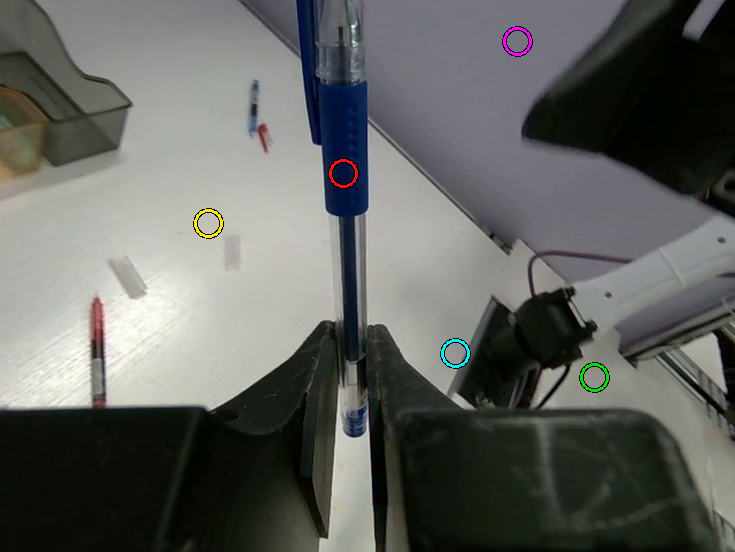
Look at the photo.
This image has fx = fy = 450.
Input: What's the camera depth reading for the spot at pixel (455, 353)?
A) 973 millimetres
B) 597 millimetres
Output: B) 597 millimetres
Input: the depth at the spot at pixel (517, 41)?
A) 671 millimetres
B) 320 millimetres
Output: A) 671 millimetres
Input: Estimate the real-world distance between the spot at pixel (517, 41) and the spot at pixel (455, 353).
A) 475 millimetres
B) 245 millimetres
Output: A) 475 millimetres
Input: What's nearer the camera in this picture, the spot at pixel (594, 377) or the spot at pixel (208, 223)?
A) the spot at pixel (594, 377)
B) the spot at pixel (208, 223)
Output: B) the spot at pixel (208, 223)
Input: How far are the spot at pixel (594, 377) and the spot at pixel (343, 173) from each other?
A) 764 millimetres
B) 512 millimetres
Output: A) 764 millimetres
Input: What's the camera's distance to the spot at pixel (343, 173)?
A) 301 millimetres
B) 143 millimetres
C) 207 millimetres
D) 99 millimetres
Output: D) 99 millimetres
